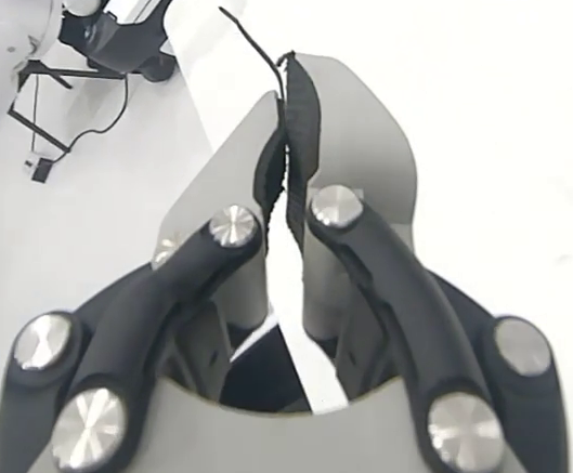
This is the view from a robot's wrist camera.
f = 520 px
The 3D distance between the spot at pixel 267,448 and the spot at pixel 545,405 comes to 3.7 centimeters.
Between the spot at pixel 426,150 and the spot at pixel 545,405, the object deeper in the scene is the spot at pixel 426,150.
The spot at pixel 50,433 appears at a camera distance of 7.3 centimeters.
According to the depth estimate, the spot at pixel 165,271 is 8.4 centimeters from the camera.
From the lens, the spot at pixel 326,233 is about 8.6 centimeters away.
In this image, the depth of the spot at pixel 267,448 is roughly 6.9 centimeters.
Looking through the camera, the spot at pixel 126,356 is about 7.4 centimeters away.
